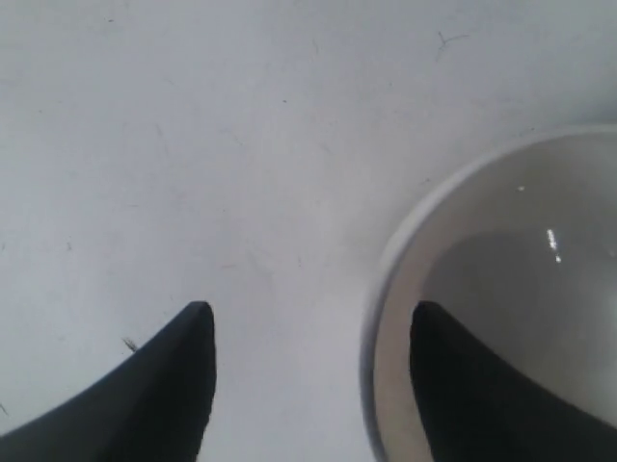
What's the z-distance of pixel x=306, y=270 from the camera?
15.5 cm
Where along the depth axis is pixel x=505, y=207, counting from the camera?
15.6 cm
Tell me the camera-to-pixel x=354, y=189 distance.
15.8 cm
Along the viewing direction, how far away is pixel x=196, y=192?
14.9 cm
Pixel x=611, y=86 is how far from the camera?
16.9 cm
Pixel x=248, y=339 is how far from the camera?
15.3 cm
